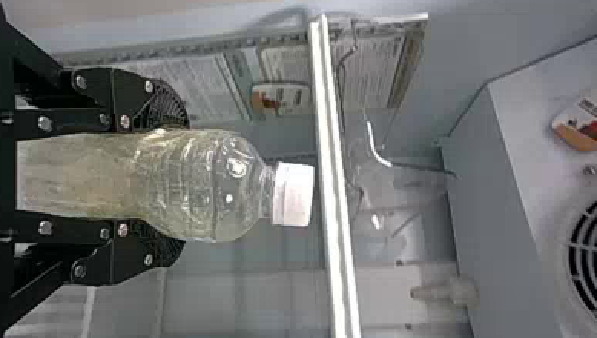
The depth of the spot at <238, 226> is 15 cm.
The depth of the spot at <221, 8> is 29 cm.
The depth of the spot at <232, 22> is 30 cm.
